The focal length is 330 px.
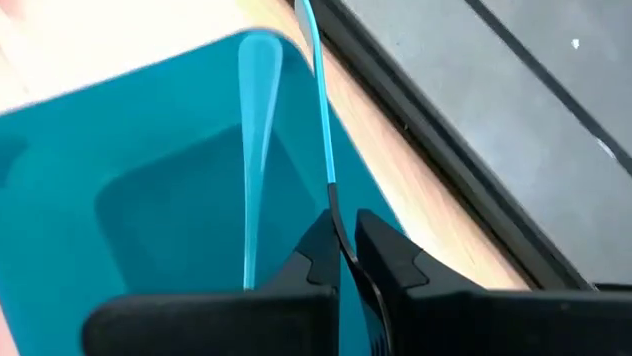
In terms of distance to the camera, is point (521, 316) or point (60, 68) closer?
point (521, 316)

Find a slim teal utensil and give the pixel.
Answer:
(323, 108)

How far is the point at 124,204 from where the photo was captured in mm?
170

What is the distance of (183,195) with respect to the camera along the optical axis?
177mm

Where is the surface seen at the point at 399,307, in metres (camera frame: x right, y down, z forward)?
(0.016, 0.026, 0.064)

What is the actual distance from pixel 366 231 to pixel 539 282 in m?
0.17

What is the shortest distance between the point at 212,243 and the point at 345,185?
82 millimetres

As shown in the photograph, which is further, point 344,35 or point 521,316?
point 344,35

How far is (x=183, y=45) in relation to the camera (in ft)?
0.66

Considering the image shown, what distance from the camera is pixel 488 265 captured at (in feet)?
0.66

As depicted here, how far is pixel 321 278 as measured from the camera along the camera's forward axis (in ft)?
0.21

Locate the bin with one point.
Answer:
(114, 178)

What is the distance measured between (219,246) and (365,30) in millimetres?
159

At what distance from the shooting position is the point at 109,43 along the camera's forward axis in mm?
193

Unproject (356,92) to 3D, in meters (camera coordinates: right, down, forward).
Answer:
(0.027, -0.057, 0.216)

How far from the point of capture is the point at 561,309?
0.04 metres

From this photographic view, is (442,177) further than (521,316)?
Yes

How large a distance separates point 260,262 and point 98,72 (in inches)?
5.70

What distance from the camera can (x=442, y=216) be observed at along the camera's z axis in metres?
0.20
